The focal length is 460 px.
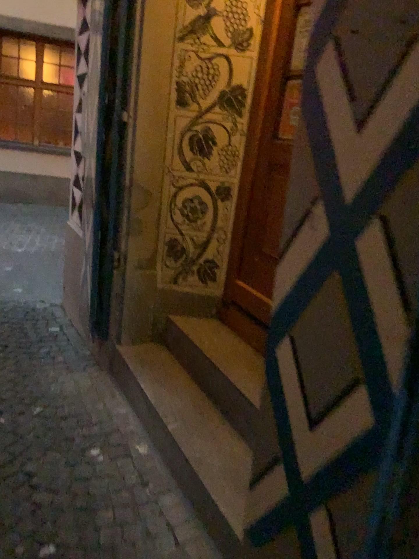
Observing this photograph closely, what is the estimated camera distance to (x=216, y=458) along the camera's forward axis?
5.95ft

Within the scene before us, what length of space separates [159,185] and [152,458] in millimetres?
1386

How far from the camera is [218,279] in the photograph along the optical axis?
106 inches

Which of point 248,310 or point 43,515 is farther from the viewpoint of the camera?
point 248,310

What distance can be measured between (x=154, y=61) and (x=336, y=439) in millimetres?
2080

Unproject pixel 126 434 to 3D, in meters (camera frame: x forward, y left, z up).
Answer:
(2.19, 0.39, -0.76)

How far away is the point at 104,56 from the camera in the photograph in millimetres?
2457

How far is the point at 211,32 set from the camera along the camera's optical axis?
2.35 meters

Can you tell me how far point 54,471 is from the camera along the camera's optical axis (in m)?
1.93

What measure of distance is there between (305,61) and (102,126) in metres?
1.84

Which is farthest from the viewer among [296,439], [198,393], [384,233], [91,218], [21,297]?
[21,297]

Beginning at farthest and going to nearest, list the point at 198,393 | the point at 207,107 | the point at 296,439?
the point at 207,107, the point at 198,393, the point at 296,439

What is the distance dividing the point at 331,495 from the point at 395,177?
0.63 metres

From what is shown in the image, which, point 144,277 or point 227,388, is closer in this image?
point 227,388

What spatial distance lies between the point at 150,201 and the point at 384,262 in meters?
1.92

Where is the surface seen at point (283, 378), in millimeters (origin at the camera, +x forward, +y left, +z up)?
(1059, -171, -238)

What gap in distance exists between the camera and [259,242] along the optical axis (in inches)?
93.8

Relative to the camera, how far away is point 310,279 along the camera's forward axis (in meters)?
0.96

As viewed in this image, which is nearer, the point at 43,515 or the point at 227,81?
the point at 43,515

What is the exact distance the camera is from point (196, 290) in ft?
8.81

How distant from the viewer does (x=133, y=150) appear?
8.03 feet

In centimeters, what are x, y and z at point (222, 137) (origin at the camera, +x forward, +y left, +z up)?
(246, -7, 72)

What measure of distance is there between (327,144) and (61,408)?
2014mm
